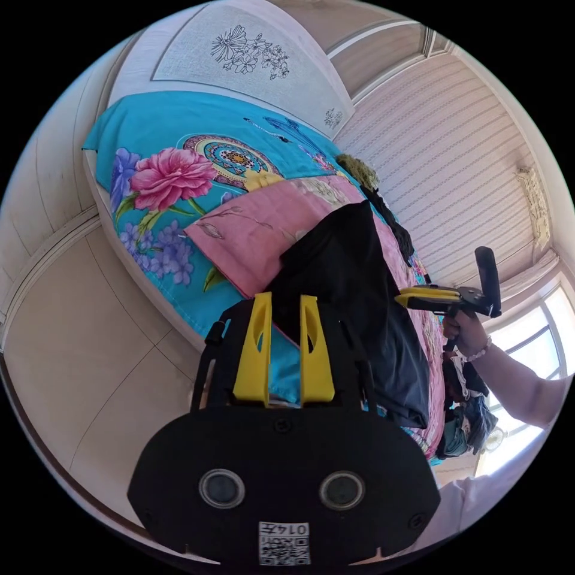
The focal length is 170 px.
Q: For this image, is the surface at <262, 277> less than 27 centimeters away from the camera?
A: Yes.
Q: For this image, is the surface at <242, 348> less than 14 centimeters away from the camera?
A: Yes.
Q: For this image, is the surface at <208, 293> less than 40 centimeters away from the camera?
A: Yes.
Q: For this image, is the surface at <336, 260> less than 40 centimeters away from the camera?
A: Yes.
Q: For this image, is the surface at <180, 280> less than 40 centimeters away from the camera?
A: Yes.
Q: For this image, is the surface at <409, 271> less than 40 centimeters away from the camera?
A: No.
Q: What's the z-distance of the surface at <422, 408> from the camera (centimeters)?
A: 28.7
